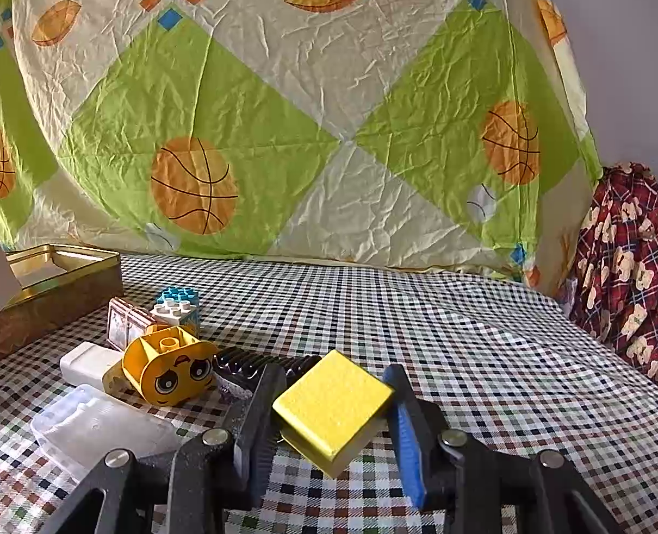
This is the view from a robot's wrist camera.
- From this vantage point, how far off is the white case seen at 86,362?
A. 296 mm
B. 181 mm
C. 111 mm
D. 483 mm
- B.
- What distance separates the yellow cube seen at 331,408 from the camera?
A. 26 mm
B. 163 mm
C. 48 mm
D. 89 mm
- D.
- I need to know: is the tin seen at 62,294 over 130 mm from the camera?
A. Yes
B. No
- A.
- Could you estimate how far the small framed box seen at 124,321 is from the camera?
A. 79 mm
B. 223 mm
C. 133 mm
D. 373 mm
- B.
